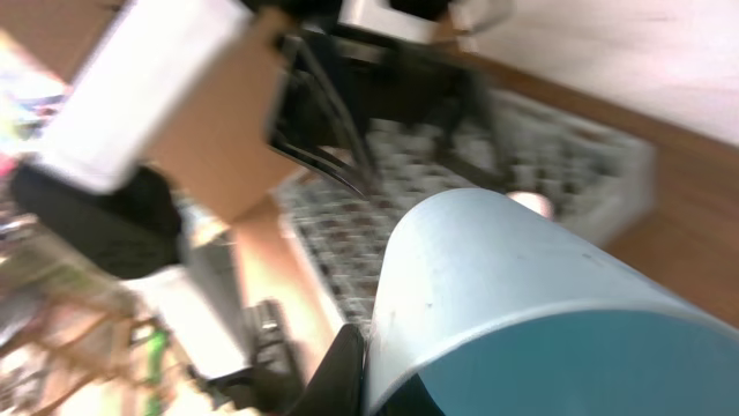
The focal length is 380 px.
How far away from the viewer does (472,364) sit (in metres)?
0.111

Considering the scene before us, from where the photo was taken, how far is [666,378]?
3.20 inches

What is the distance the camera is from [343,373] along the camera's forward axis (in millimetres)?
68

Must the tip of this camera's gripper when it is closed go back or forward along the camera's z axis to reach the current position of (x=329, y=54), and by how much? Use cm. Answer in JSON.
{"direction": "forward", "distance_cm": 7.6}

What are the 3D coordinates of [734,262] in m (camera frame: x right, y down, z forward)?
(0.443, 0.067, 0.447)

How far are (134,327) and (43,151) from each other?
244.1 centimetres

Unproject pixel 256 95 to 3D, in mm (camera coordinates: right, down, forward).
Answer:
(-251, -256, 858)

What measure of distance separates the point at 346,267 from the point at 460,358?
1.912 ft

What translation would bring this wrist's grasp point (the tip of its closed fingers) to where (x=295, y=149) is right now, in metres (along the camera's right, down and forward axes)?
(-0.037, -0.064, 0.100)

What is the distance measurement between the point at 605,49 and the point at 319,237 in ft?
2.024

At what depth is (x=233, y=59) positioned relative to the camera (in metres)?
0.796

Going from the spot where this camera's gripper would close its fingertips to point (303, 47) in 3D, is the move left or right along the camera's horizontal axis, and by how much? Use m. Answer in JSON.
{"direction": "left", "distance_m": 0.028}

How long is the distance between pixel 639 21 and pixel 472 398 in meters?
0.675

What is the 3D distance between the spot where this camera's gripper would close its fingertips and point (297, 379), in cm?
56.5

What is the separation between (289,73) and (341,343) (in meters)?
0.140

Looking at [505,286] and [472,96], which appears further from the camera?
[472,96]

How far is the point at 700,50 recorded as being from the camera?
50.6 centimetres

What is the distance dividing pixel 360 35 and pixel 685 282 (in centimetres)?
50.2

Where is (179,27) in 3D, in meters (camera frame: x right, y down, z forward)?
(-0.120, -0.115, 0.239)

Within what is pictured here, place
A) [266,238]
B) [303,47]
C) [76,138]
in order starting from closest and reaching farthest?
1. [303,47]
2. [76,138]
3. [266,238]

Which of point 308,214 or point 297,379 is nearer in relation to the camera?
point 297,379

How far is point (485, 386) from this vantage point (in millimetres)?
109

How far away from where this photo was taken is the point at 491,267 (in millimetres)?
67

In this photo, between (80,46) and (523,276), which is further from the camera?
(80,46)

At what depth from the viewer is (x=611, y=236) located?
0.532m

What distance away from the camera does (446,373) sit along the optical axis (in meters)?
0.111

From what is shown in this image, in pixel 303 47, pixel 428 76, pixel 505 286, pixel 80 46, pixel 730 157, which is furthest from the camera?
pixel 80 46
